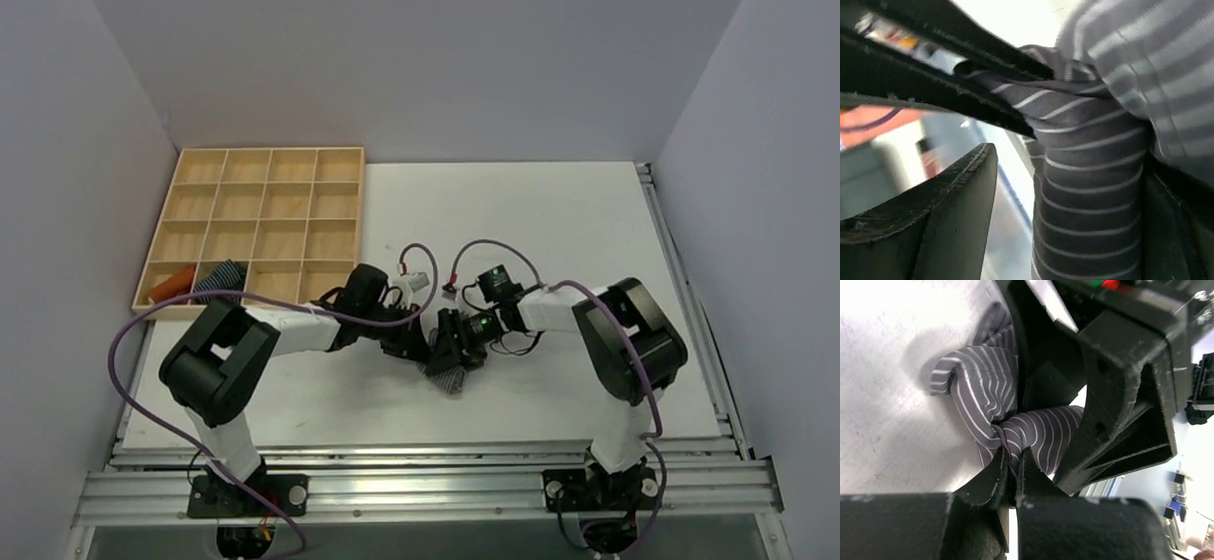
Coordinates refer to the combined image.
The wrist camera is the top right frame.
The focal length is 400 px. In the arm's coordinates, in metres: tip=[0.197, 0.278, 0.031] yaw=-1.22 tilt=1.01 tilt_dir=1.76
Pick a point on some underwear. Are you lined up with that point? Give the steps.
Underwear: pixel (1088, 208)
Going straight down, the gripper lands at: (1107, 119)
Offset right in the image ≈ 0.035 m (measured in the arm's xy plane; from this camera angle, the point appears left of the landing spot)
Offset up in the image ≈ 0.013 m (measured in the arm's xy plane; from this camera angle, the point appears below the landing spot)
Image right, in the arm's axes = (cos(yaw), sin(yaw)) = (cos(-1.22), sin(-1.22)) = (0.344, -0.939)
Image up, in the arm's axes = (-sin(yaw), cos(yaw)) = (0.939, 0.344)
Move = offset right · image right + offset up · image up = 0.035 · (0.344, -0.939) + 0.013 · (0.939, 0.344) = (0.024, -0.028) m
Target = tip + move = (0.197, 0.278) + (0.024, -0.028) = (0.221, 0.250) m
Length of the move = √(0.024² + (-0.028)²) = 0.037 m
Lined up (within 0.02 m)? 0.037 ≥ 0.02, so no
